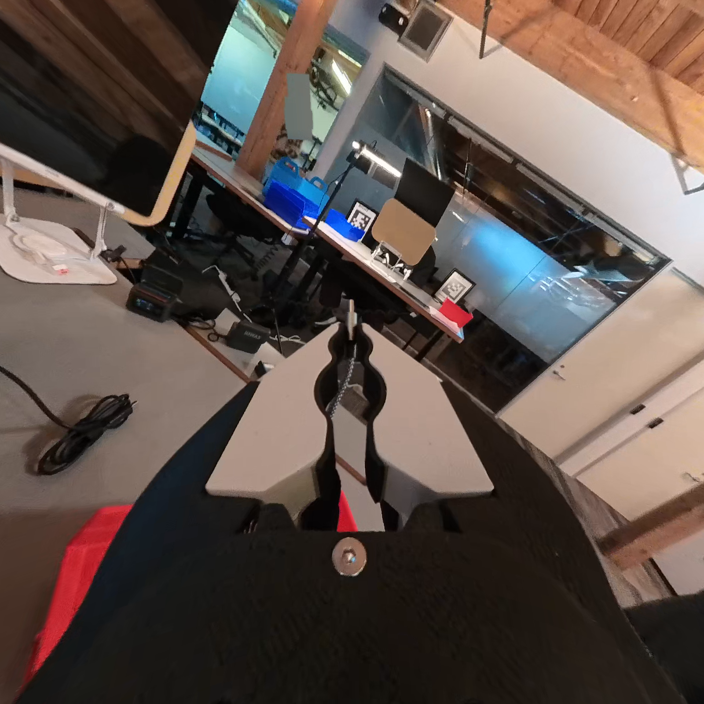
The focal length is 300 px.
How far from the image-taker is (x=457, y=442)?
0.075 meters

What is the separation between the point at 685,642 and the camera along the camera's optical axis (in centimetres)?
111.9

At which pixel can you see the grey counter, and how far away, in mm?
(95, 362), 477 mm

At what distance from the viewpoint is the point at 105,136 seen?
20.69 inches

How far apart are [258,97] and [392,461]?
5090 mm

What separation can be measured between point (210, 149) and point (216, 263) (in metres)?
0.878

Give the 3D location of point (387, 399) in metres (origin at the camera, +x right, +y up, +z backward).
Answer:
(0.011, -0.014, -0.089)

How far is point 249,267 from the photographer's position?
2668 mm

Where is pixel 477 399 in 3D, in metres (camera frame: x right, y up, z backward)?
(1.709, -0.640, -4.009)

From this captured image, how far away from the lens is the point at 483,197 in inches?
136.52

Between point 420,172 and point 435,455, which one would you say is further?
point 420,172

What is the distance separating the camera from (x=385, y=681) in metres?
0.038

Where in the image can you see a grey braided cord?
[347,381]

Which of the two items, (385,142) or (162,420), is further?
(385,142)

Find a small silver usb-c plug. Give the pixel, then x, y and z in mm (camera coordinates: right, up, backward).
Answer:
(350,313), at (-1, 18, -138)

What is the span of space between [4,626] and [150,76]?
0.768m

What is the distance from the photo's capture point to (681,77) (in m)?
2.543

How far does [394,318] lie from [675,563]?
12.630 feet

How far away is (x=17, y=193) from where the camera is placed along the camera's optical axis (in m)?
0.686

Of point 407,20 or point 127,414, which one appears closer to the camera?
point 127,414
